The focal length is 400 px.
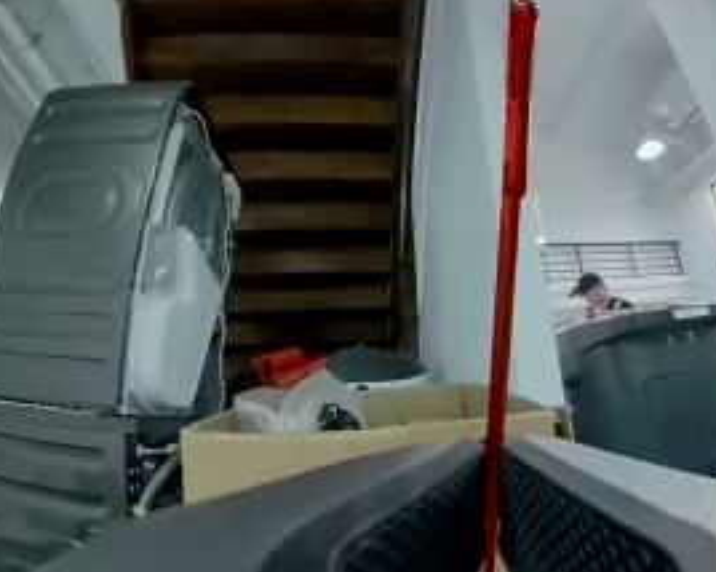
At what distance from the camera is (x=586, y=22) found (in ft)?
7.83

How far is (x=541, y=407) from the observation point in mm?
589

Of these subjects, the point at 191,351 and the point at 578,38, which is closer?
the point at 191,351

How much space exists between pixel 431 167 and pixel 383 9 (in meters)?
0.73

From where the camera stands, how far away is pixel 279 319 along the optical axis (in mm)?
2777

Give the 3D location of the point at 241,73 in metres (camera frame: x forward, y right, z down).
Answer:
(1.776, -0.580, -0.947)

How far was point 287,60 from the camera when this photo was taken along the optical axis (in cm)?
167.0

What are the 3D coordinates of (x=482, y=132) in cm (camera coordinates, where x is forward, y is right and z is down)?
(98.1, 31.3, -40.8)

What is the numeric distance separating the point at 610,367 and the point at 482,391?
1.122 ft

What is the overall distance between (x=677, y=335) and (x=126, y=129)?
1.59 m

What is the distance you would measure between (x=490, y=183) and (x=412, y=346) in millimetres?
1696

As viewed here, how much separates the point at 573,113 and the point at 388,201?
2.68m

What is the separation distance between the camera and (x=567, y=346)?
989mm

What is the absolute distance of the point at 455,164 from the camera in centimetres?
126.5

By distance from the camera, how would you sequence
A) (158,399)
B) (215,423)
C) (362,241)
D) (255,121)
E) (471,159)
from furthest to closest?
(362,241), (255,121), (471,159), (158,399), (215,423)

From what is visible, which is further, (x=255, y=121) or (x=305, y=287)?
(x=305, y=287)

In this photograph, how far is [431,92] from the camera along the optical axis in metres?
1.58

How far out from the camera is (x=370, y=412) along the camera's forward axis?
1021 millimetres

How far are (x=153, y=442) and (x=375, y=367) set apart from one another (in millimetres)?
811

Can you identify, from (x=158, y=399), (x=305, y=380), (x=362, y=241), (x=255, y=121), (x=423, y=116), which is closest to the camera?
(x=305, y=380)

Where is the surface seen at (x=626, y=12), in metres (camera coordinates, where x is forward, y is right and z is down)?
(2.195, 1.939, -2.141)

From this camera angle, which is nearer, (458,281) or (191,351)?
(191,351)

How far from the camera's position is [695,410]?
2.610ft
